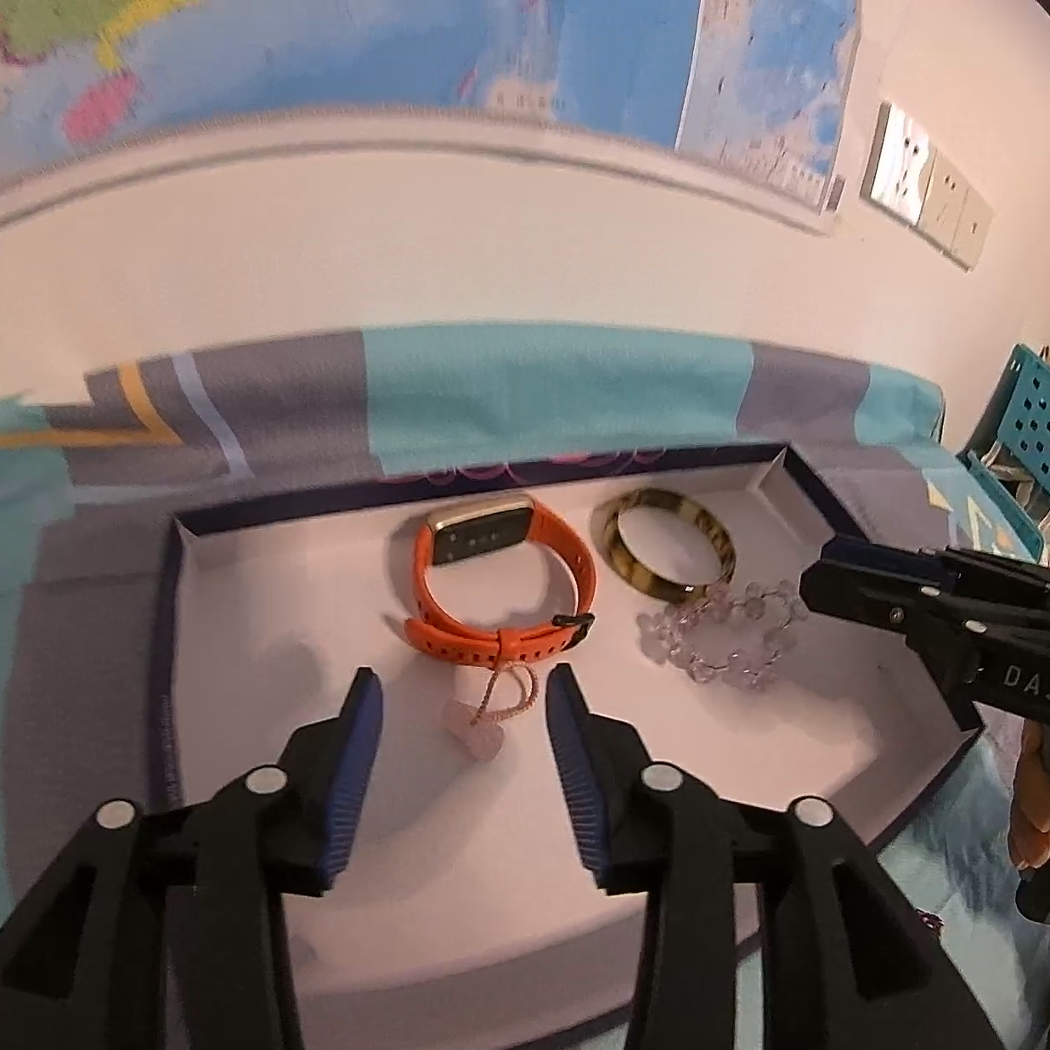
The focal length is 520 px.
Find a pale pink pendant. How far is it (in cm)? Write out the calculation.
Pixel: (482, 737)
Opposite edges: (446, 701), (498, 753)
Size in the image = √((498 − 446)² + (753 − 701)²) = 74 px
Actual size ≈ 2.3 cm
Distance from the camera = focal length × actual size / size in the image = 520 × 2.3 / 74 = 16.2 cm
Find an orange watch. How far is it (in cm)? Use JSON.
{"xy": [464, 531], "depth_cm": 19.0}
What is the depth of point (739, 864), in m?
0.063
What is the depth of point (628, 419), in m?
0.299
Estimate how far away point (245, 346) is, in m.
0.223
